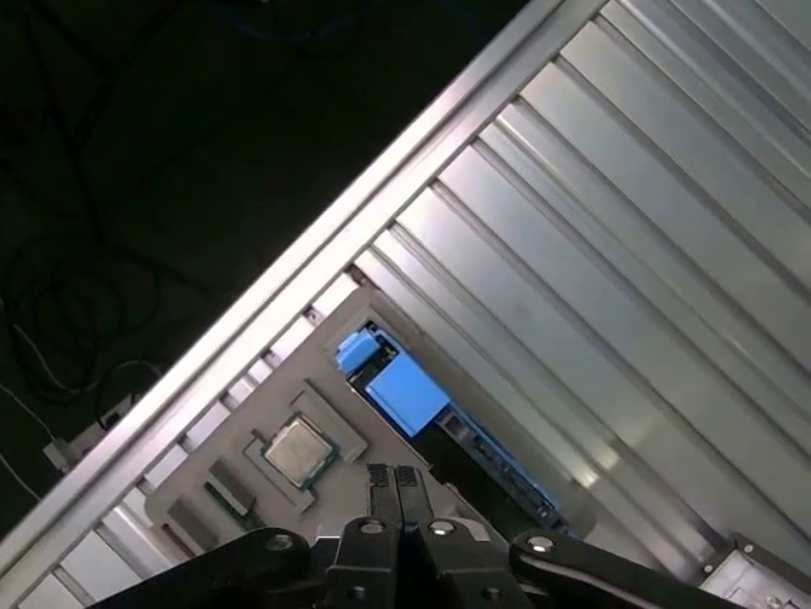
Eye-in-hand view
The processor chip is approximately 3.6 cm in width.
